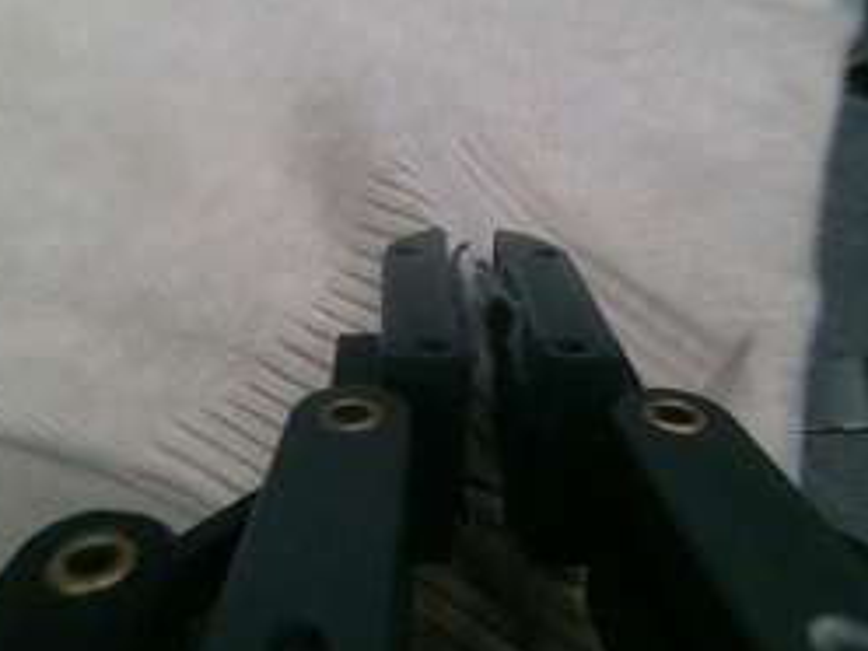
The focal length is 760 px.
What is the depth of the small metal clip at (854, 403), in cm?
19.8
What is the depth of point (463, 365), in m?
0.079
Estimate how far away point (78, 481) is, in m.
0.097
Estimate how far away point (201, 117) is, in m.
0.153
